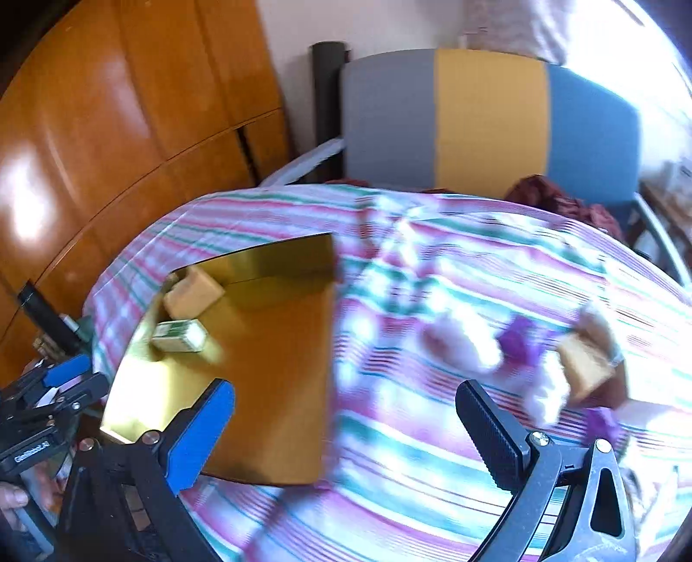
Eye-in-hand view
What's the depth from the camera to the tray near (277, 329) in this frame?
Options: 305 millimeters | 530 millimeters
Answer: 305 millimeters
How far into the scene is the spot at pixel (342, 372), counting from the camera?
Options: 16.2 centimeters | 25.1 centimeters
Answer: 25.1 centimeters
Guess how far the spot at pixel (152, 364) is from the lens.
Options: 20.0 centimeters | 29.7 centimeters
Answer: 29.7 centimeters
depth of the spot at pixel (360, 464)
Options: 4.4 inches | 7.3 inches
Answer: 7.3 inches
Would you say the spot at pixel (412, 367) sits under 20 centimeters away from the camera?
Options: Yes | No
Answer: No
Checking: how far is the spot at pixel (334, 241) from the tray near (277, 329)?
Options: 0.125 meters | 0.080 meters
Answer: 0.125 meters
